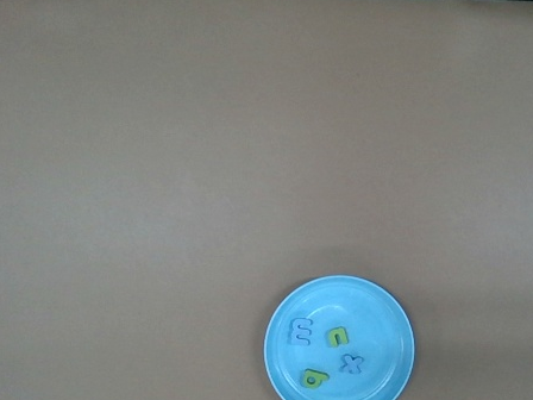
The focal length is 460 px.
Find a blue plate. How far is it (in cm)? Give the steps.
Location: (338, 347)
Edge pixels: (264, 350), (413, 350)
Apparent size = 413 - 264 = 149 px
Actual size ≈ 19.8 cm
Distance from the camera = focal length × actual size / apparent size = 460 × 19.8 / 149 = 61.1 cm
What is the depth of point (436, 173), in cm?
63.8
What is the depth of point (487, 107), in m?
0.64
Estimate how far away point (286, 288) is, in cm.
63.3
